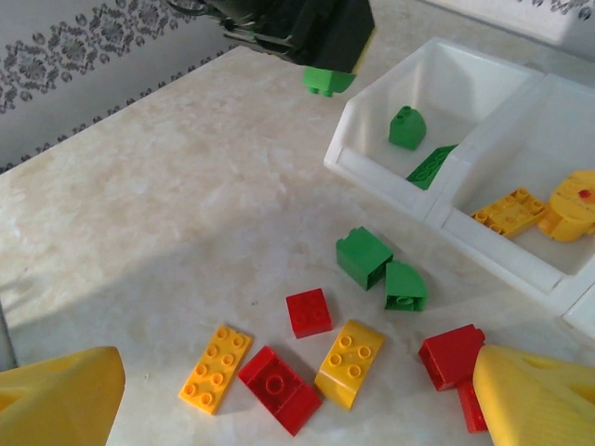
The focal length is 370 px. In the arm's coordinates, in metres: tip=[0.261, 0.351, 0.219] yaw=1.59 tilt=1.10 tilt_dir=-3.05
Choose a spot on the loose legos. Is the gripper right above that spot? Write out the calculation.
Loose legos: at (309, 311)
Where the gripper would land: below the picture
Gap right in the picture ≈ -0.017 m
Gap up in the picture ≈ 0.095 m
Picture right, in the arm's axes = (cos(yaw), sin(yaw)) = (cos(1.59), sin(1.59)) = (-0.019, 1.000)
Picture up, in the arm's axes = (-sin(yaw), cos(yaw)) = (-1.000, -0.019)
Move = gap right × picture right + gap up × picture up = -0.017 × (-0.019, 1.000) + 0.095 × (-1.000, -0.019) = (-0.095, -0.019) m
Goal = tip + move = (0.261, 0.351) + (-0.095, -0.019) = (0.166, 0.332) m
Length of the move = √((-0.095)² + (-0.019)²) = 0.097 m
Lined up (within 0.02 m)? 0.097 ≥ 0.02, so no
